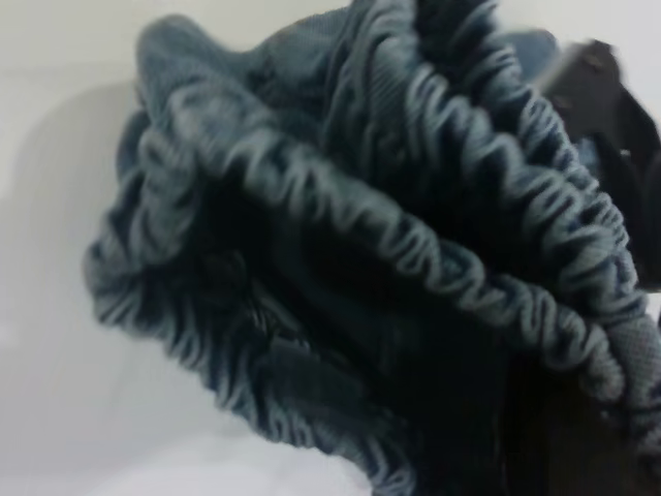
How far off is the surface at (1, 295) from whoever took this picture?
around 28.1 cm
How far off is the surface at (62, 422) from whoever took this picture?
around 28.9 cm
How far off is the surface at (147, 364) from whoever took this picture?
around 31.1 cm
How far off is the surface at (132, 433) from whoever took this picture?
around 30.5 cm
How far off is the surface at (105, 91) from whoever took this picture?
around 31.4 cm
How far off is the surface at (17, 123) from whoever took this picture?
around 29.1 cm
